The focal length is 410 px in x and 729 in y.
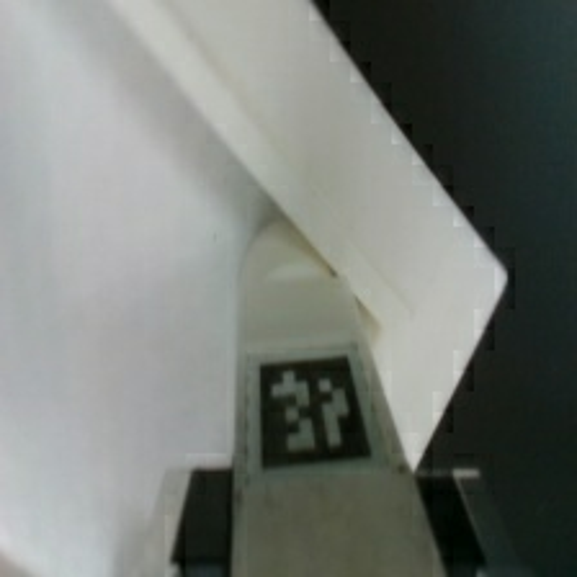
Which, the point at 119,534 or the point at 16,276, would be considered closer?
the point at 16,276

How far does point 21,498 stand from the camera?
0.149 m

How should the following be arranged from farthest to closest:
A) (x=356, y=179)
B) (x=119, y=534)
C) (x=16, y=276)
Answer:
(x=119, y=534) > (x=16, y=276) > (x=356, y=179)

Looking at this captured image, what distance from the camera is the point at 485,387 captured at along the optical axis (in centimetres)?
16.2

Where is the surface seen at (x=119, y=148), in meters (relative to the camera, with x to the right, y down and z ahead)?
(-0.054, -0.024, 0.127)

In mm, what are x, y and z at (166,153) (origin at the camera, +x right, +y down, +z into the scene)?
(-40, -23, 129)

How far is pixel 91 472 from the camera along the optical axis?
0.492ft

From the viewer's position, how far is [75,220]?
0.427 ft

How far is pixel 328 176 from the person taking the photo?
111 mm

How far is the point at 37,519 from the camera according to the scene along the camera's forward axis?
0.152 meters

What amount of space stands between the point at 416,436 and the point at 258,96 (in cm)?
7.7

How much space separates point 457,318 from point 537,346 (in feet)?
0.194

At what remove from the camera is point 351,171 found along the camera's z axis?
0.111 m

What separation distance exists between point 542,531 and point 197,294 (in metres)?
0.163

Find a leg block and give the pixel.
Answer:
(312, 387)

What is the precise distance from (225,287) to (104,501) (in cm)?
6.6

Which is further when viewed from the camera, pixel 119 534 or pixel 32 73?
pixel 119 534

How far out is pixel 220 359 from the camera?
0.145 m
